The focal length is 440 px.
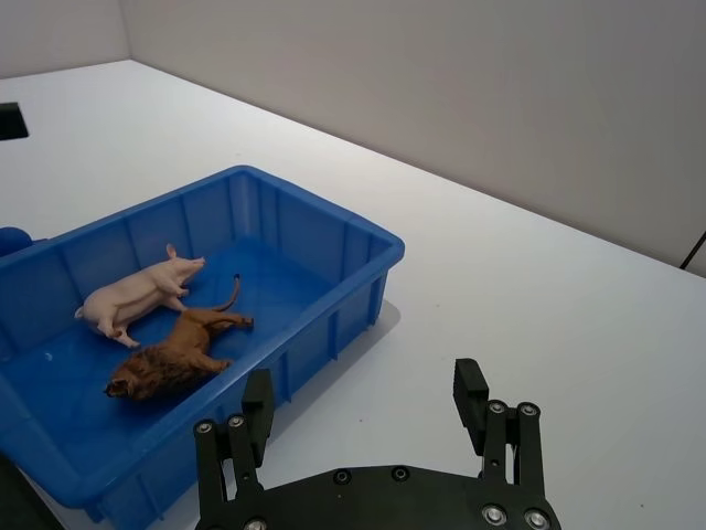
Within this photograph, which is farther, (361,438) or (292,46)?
(292,46)

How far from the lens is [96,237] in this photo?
11.80 inches

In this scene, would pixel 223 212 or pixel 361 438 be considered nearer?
pixel 361 438

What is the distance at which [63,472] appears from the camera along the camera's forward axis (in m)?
0.173

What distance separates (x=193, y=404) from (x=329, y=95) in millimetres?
514

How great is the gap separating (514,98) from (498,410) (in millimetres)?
414

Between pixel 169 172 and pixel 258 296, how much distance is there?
0.799 feet

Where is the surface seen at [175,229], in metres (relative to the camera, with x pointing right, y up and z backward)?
(-0.142, 0.029, -0.350)

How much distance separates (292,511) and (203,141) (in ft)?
1.830

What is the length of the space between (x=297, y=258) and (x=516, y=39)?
317 millimetres

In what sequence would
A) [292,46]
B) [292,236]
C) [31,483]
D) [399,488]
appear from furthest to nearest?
[292,46] → [292,236] → [31,483] → [399,488]

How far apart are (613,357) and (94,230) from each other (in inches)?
15.66

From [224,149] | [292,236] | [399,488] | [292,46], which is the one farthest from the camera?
[292,46]

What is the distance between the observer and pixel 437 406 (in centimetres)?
29.2

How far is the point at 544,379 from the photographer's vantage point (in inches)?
12.50

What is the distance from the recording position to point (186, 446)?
213 millimetres

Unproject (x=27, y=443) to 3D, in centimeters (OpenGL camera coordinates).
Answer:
(-13.6, -7.4, -18.0)

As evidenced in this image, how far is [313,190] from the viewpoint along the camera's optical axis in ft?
1.650

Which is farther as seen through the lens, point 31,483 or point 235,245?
point 235,245

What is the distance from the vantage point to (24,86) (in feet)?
2.208

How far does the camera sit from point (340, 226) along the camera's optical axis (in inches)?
13.28

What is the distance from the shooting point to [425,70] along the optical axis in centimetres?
51.3

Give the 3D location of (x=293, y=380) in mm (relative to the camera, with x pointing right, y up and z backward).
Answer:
(-37, -74, -279)
